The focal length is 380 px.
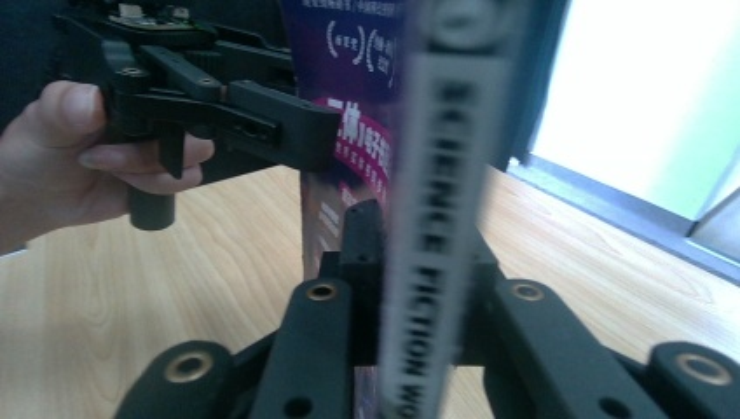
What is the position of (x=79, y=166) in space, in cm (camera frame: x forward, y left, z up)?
(17.9, 13.8, 2.0)

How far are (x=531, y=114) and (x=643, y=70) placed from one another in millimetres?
453

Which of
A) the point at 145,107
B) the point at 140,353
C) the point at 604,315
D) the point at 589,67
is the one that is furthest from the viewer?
the point at 589,67

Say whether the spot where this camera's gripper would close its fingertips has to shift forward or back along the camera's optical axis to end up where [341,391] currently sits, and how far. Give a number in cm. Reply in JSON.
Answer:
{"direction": "back", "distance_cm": 6.7}

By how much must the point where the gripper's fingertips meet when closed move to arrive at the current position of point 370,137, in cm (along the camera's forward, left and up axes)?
(0.3, 0.8, 2.8)

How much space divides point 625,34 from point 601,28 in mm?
92

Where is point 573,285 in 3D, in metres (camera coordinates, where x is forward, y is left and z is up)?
(0.357, -0.193, -0.072)

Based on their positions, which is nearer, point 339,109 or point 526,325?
point 526,325

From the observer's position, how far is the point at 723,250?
1.38m

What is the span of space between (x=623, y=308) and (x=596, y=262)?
6.1cm

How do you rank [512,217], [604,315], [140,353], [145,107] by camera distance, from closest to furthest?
[145,107]
[140,353]
[604,315]
[512,217]

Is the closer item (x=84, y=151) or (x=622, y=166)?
(x=84, y=151)

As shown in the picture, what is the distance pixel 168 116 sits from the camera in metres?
0.12

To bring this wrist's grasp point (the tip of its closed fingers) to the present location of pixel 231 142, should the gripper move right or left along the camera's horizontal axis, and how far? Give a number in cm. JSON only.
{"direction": "left", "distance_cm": 5.7}

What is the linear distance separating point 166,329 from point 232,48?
23.2 cm

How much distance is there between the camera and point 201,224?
0.42m

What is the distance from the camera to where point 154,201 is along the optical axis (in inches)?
8.07

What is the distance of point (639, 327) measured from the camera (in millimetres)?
317

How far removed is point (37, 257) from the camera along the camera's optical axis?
36.6 cm

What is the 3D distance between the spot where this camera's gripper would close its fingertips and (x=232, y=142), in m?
0.07

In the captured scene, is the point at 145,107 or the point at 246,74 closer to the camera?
the point at 145,107

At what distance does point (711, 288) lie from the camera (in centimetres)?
35.9

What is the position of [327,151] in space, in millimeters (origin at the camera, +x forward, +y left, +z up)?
(129, 14, 20)

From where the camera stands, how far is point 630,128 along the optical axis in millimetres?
1495

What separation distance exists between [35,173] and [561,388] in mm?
221

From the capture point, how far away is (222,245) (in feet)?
1.28

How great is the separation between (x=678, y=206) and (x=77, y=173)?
1.85 m
